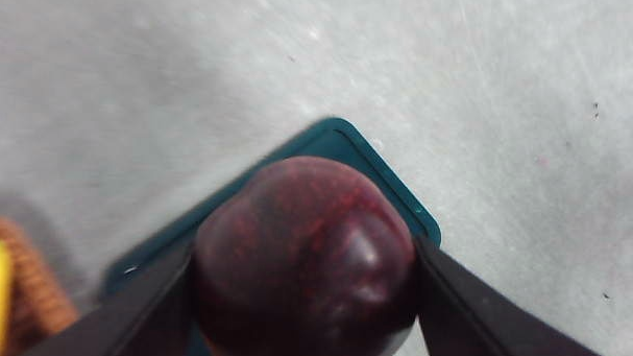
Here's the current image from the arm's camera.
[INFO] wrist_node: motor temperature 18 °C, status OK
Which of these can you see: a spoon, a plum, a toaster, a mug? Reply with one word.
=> Plum
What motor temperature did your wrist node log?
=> 18 °C
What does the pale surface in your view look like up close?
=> It is a mottled grey with faint scuffs and a few small dark specks.
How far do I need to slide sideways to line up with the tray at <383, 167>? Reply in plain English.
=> I'd say 2.9 inches right.
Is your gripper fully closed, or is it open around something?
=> It is open around a round, dark red object that sits between its fingers.
